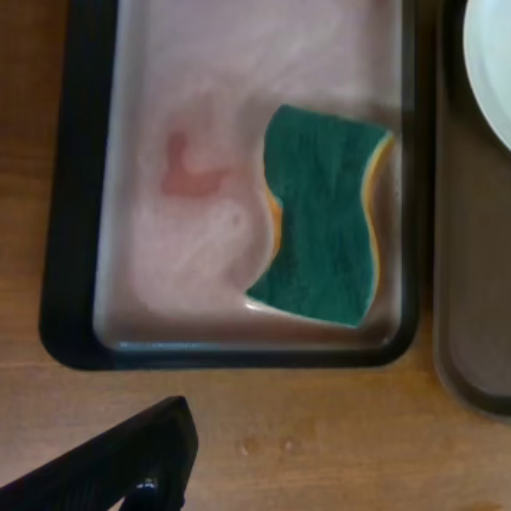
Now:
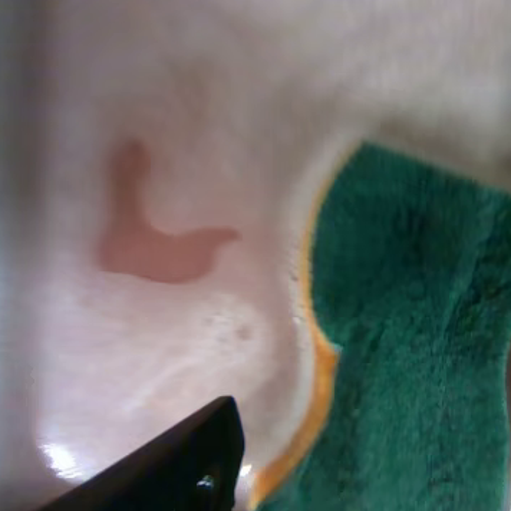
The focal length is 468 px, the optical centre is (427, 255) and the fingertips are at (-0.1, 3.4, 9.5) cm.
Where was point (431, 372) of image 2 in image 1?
[327, 209]
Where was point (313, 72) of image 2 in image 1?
[262, 91]
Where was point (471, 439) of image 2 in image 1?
[351, 242]
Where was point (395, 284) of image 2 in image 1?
[304, 168]
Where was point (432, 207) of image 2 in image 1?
[318, 128]
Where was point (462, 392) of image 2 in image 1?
[342, 213]
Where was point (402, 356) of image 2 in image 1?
[312, 199]
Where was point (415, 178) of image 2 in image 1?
[307, 117]
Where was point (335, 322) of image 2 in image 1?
[275, 184]
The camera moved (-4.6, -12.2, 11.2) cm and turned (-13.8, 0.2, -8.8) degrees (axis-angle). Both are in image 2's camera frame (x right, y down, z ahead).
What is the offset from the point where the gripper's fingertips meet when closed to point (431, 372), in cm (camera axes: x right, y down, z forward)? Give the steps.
Same point in image 1: (327, 209)
Lens distortion: small
Without the rotation = (327, 209) rotated by (13.8, -0.2, 8.8) degrees = (337, 74)
Disparity in y = 74 − 372 = -298 px
Pixels from centre = 74 − 255 = -181 px
Depth = (focal length × move down − pixels from centre × move ahead) / disparity = (468 × (-12.2) − (-181) × 11.2) / (-298) = (-5709.6 − (-2027.2)) / (-298) = -3682.4 / (-298) = 12.4 cm
Right of the camera = (x − centre x) × depth / focal length = (431 − 427) × 12.4 / 468 = 0.1 cm
Down from the camera = (y − centre y) × depth / focal length = (372 − 255) × 12.4 / 468 = 3.1 cm
From the fingertips = (right, down, depth) − fingertips = (0.1, 3.1, 12.4) − (-0.1, 3.4, 9.5) = (0.2, -0.3, 2.9) cm
Would the fingertips close on that exact spot? no
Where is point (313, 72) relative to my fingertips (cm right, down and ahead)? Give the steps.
Same point in image 1: (262, 91)
Lens distortion: small
Without the rotation = (262, 91) rotated by (13.8, -0.2, 8.8) degrees = (278, -79)
Disparity in y = -79 − 72 = -151 px
Pixels from centre = -79 − 255 = -334 px
Depth = (focal length × move down − pixels from centre × move ahead) / disparity = (468 × (-12.2) − (-334) × 11.2) / (-151) = (-5709.6 − (-3740.8)) / (-151) = -1968.8 / (-151) = 13.0 cm
Right of the camera = (x − centre x) × depth / focal length = (313 − 427) × 13.0 / 468 = -3.2 cm
Down from the camera = (y − centre y) × depth / focal length = (72 − 255) × 13.0 / 468 = -5.1 cm
From the fingertips = (right, down, depth) − fingertips = (-3.2, -5.1, 13.0) − (-0.1, 3.4, 9.5) = (-3.1, -8.5, 3.5) cm
Would the fingertips close on that exact spot? no
